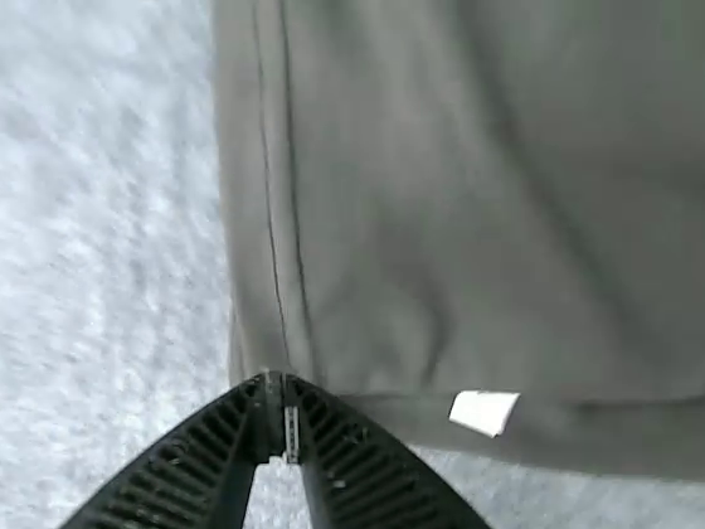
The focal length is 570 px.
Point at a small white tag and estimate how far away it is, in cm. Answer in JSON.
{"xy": [480, 409], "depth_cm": 16.3}
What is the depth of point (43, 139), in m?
0.150
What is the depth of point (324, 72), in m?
0.145
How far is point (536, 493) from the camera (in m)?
0.177
